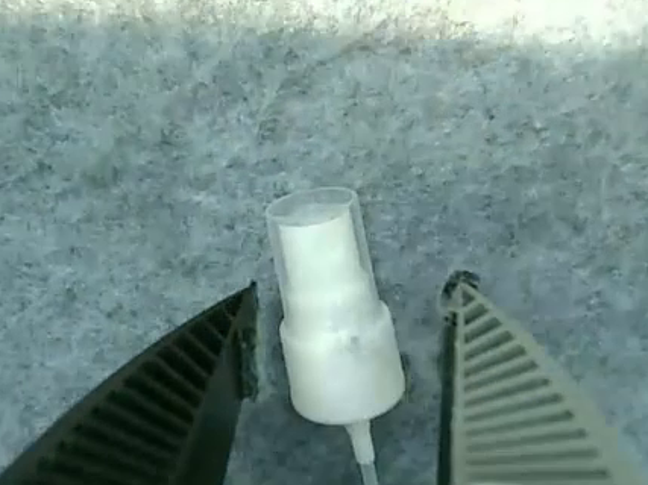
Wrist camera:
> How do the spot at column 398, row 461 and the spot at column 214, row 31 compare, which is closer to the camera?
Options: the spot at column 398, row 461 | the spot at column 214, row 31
the spot at column 214, row 31
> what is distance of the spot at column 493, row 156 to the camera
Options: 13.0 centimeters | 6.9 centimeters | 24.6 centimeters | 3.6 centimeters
13.0 centimeters
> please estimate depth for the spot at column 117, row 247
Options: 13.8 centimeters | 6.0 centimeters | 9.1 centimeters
13.8 centimeters
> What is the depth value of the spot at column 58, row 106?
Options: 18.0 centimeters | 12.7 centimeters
12.7 centimeters
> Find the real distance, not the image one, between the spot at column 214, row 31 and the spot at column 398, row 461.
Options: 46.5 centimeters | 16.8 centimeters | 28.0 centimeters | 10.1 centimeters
10.1 centimeters
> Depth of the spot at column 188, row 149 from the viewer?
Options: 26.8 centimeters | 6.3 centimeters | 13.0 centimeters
13.0 centimeters
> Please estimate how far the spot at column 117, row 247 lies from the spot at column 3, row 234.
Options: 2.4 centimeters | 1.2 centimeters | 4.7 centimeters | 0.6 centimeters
2.4 centimeters
